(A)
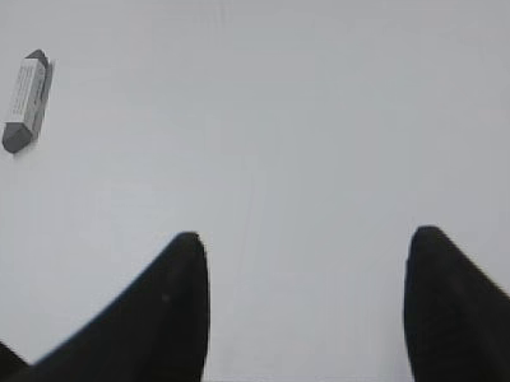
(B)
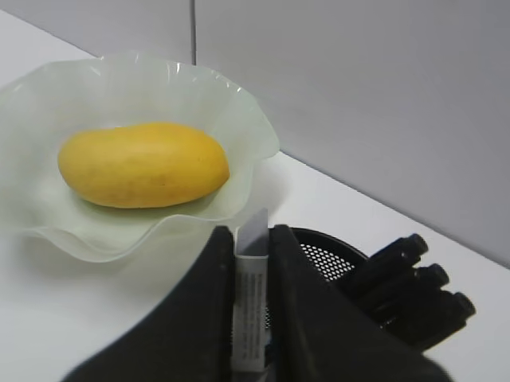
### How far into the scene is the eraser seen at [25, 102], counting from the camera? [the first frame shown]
Around 14.6in.

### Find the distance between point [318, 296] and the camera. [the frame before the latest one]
Around 12.9in.

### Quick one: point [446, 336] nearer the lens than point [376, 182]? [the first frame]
Yes.

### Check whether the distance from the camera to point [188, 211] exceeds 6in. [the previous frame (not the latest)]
Yes.

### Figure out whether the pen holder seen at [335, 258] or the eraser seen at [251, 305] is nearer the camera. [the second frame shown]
The eraser.

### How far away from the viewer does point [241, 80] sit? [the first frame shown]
Around 15.2in.

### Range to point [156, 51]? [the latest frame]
Around 15.2in.

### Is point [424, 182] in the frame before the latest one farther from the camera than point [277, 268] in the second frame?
Yes.

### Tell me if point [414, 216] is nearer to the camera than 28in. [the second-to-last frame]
Yes.

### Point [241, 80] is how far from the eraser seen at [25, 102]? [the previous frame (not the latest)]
Around 4.9in.

